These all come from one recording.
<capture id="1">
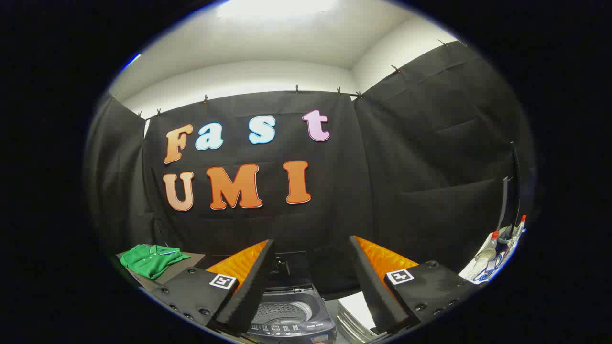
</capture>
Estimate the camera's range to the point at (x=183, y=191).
0.921 meters
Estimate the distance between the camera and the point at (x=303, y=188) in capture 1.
1.113 meters
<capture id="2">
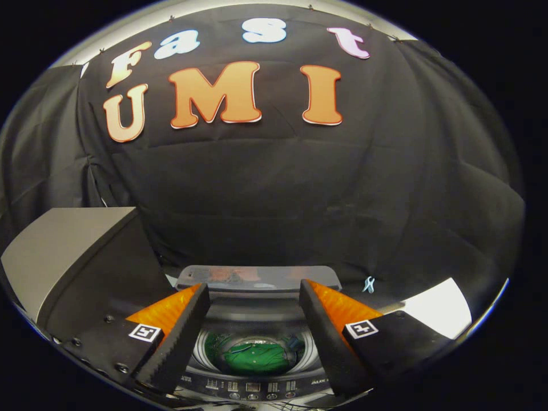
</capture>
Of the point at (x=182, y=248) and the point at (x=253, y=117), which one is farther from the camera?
the point at (x=182, y=248)
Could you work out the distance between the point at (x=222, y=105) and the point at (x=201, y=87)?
0.145 meters
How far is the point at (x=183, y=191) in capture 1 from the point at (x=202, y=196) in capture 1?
0.193 meters
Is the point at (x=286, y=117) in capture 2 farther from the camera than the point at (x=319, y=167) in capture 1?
no
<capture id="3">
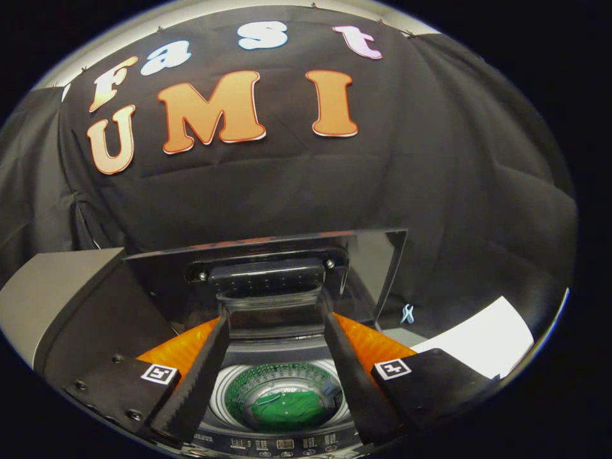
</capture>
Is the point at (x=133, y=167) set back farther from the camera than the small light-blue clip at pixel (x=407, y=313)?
no
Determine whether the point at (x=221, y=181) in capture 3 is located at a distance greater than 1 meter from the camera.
no
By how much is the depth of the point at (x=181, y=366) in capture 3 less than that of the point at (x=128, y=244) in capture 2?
0.187 meters
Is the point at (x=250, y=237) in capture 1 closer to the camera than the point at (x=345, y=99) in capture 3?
no
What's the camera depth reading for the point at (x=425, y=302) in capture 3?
1.055 meters
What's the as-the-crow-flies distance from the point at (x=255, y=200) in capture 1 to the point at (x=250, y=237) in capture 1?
0.308 meters
